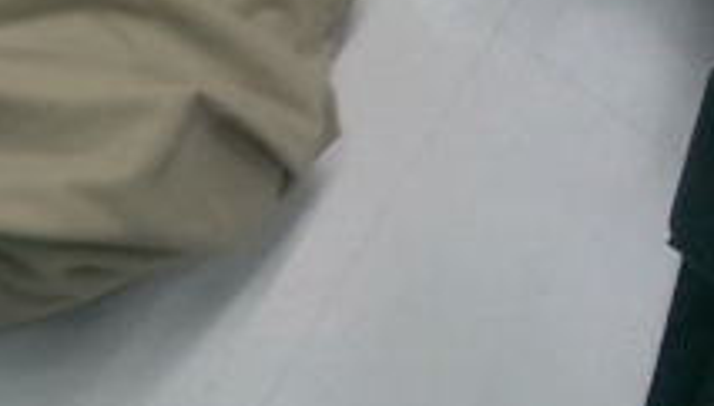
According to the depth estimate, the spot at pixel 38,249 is 15 cm from the camera.
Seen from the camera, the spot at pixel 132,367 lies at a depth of 20 cm.
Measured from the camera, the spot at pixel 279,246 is 23 cm away.
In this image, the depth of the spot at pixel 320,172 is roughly 25 cm.
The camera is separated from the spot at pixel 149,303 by 21 cm.
